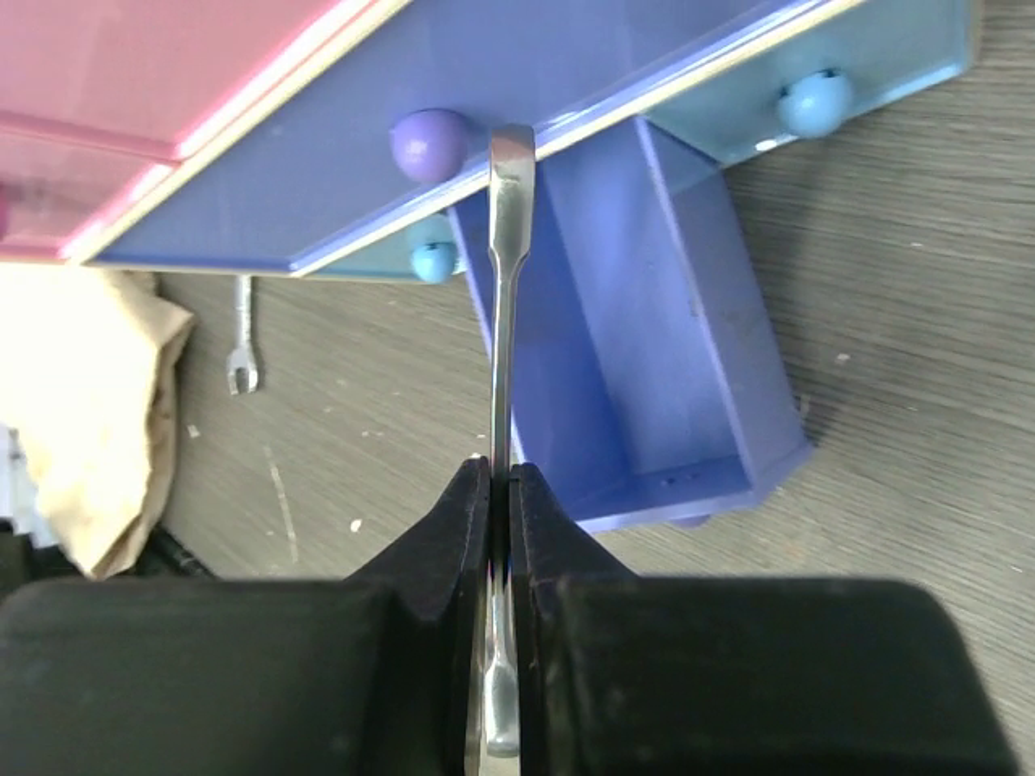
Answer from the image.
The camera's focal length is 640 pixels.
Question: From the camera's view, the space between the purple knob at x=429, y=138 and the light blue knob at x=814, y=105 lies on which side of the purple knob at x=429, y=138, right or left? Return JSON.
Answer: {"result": "right"}

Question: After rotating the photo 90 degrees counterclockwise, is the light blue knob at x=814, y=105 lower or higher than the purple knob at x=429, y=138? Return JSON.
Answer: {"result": "higher"}

